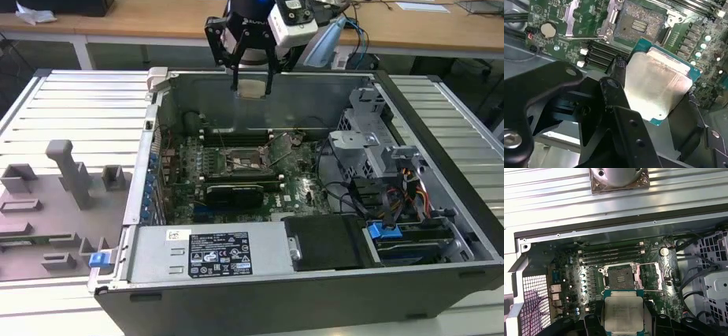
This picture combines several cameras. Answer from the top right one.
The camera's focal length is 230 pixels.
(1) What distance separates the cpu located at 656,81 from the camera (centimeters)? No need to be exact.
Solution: I'd estimate 14 cm.
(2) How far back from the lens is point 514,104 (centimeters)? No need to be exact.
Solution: I'd estimate 7 cm.
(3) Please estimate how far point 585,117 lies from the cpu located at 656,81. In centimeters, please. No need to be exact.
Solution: It comes to 5 cm.
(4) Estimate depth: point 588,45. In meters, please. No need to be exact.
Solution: About 0.32 m.
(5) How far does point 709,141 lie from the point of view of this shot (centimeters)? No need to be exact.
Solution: Roughly 10 cm from the viewpoint.
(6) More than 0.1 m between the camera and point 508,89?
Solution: No
